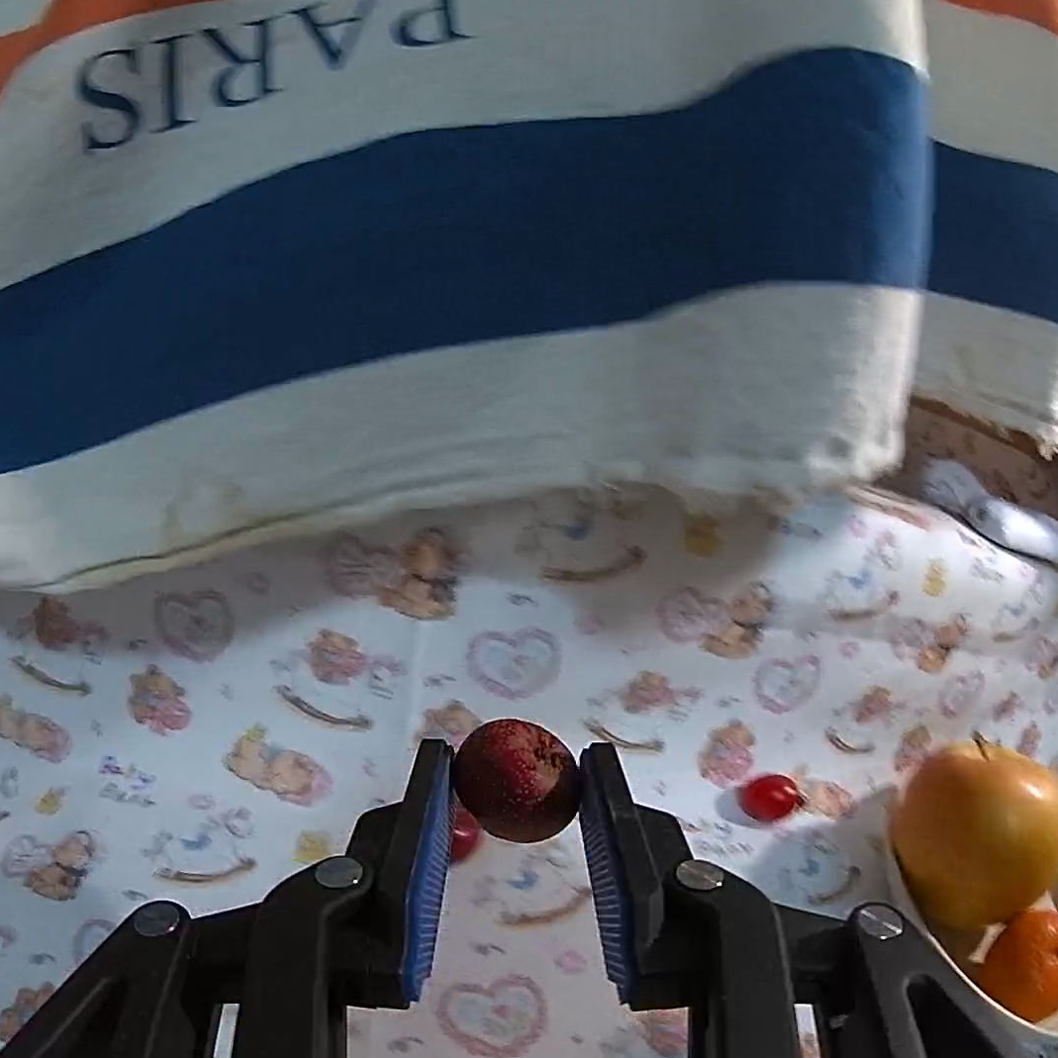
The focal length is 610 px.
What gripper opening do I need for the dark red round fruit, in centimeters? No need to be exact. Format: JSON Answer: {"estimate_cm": 3}
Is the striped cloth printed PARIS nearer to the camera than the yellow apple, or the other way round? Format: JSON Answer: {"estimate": "striped cloth printed PARIS"}
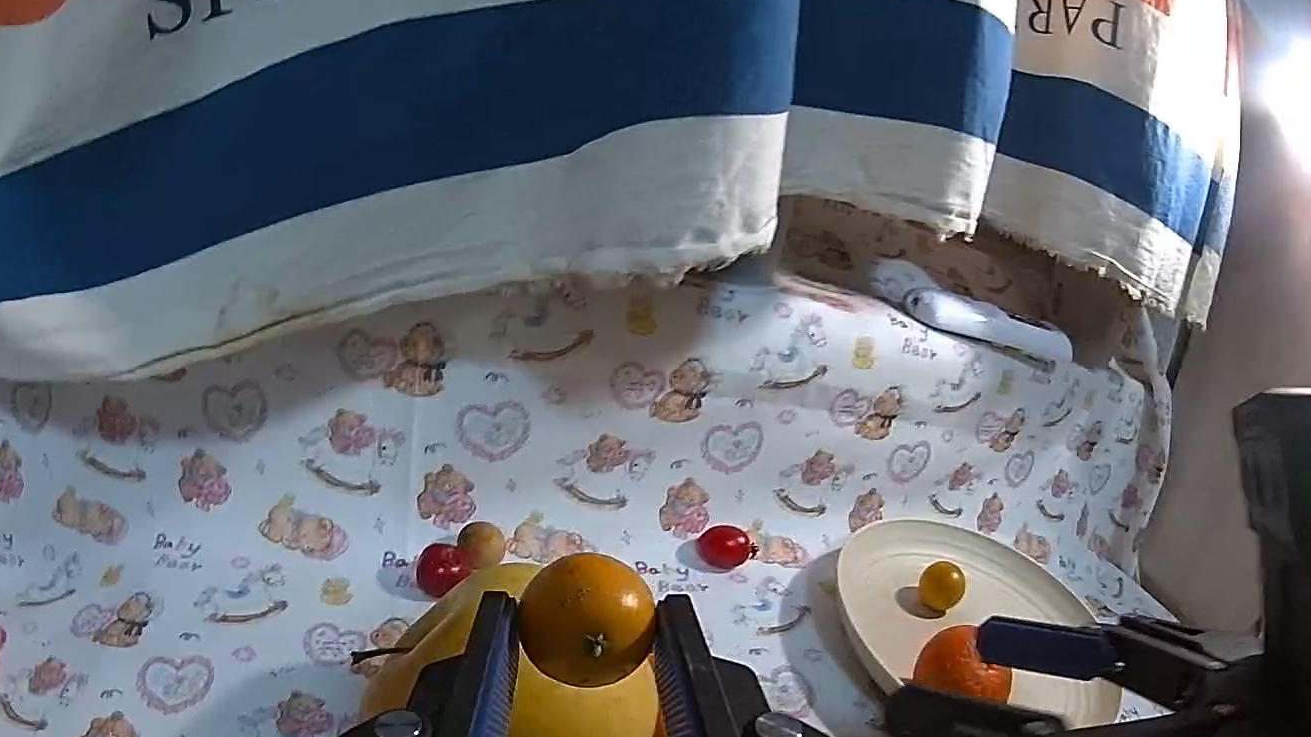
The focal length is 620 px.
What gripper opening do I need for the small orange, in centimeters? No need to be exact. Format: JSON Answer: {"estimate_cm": 3}
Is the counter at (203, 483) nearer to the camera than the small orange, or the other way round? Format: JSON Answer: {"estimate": "small orange"}
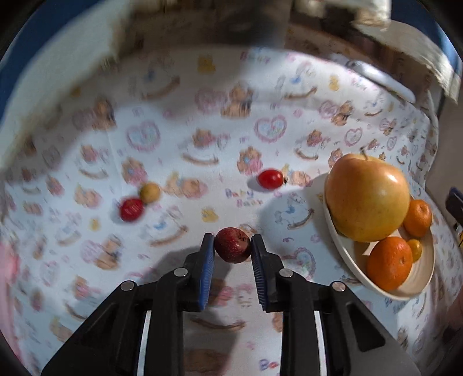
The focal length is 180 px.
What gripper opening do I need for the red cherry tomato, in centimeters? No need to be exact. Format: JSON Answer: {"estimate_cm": 3}
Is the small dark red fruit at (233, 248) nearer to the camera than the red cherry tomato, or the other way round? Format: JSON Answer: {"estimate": "small dark red fruit"}
